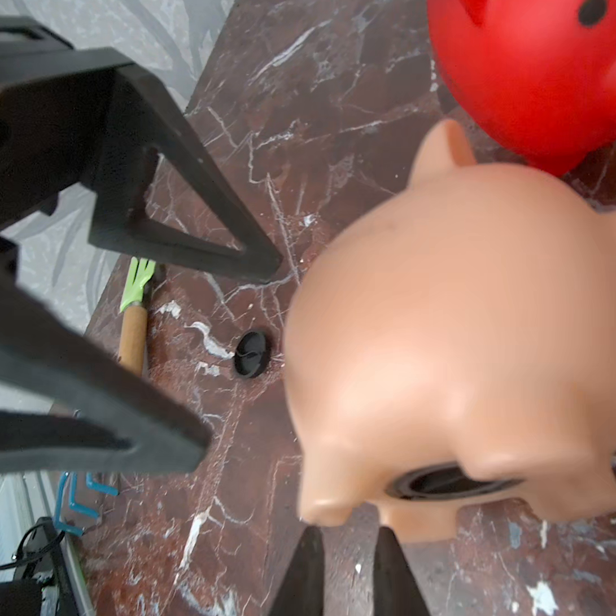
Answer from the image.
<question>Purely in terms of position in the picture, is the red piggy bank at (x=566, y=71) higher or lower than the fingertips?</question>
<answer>In the picture, the red piggy bank at (x=566, y=71) appears higher than the fingertips.</answer>
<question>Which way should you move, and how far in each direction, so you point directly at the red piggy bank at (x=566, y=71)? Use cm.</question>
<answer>Jog 7.0 cm to the right and 10.1 cm up.</answer>
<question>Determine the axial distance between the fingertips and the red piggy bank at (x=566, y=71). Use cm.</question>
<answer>8.0 cm forward.</answer>
